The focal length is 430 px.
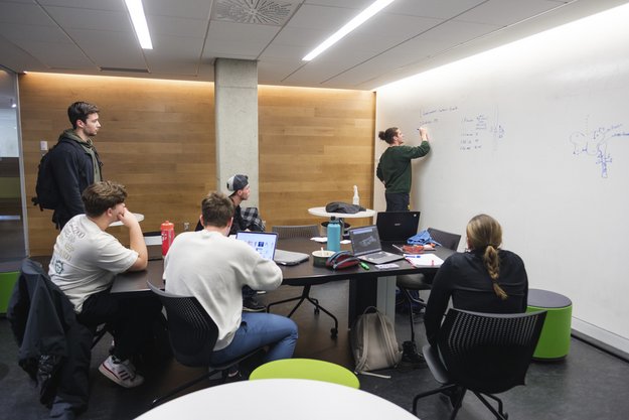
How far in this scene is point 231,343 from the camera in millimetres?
2189

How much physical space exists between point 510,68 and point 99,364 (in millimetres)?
4424

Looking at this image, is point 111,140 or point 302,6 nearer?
point 302,6

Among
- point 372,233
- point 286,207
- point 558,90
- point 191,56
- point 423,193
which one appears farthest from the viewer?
point 286,207

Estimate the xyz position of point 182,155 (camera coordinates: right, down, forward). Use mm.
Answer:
(-1989, -820, 6453)

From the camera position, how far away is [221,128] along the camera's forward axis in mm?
5031

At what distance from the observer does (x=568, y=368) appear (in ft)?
9.84

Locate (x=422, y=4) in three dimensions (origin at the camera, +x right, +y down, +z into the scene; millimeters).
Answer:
(759, -1448, 3016)

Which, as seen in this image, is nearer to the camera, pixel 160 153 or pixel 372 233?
pixel 372 233

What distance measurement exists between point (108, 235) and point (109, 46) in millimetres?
2719

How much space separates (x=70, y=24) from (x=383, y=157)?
378 centimetres

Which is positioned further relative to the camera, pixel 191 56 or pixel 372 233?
pixel 191 56

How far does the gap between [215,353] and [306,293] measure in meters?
1.58

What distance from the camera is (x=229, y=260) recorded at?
2102 millimetres

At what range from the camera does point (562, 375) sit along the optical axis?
114 inches

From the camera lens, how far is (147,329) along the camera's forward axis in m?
2.94

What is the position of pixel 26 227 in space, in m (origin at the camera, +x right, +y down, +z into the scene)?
(-4.05, 0.24, 6.01)

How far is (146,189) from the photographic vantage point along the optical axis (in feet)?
20.9

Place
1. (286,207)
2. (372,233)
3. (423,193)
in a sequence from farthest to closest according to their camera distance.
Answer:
(286,207), (423,193), (372,233)

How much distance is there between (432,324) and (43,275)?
195 centimetres

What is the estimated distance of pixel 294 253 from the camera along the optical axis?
9.78 ft

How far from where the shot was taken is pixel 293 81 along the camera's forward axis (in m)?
6.16

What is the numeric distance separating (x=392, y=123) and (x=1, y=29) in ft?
15.7
